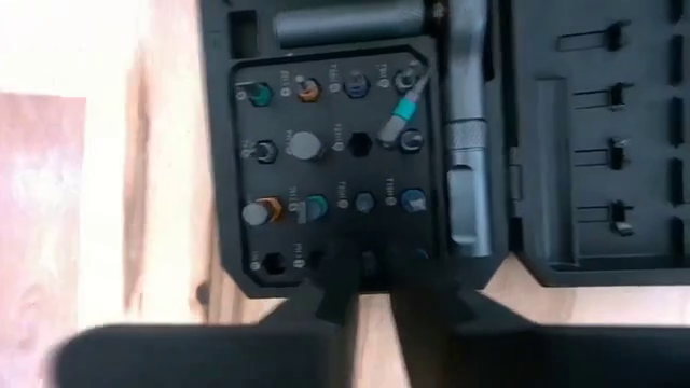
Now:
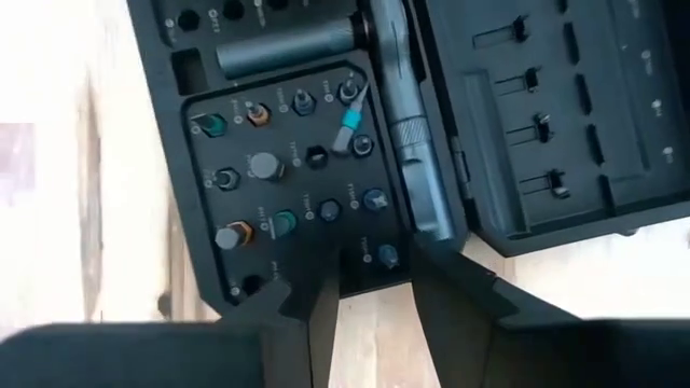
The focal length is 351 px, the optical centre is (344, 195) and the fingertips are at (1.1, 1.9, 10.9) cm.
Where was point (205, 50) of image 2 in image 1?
[263, 13]
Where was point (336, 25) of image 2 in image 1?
[406, 4]
